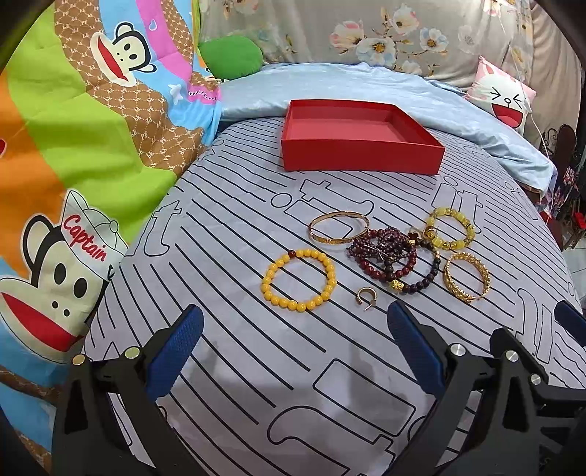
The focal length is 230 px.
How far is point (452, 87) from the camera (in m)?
0.801
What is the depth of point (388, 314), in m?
0.111
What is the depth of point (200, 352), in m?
0.152
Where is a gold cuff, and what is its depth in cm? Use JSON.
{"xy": [334, 214], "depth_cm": 24.7}
